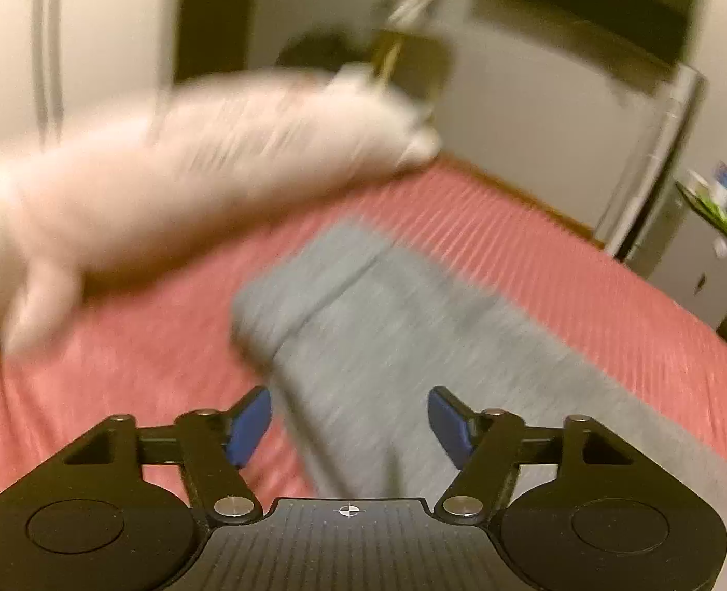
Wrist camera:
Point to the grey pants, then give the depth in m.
(x=377, y=340), 0.239 m
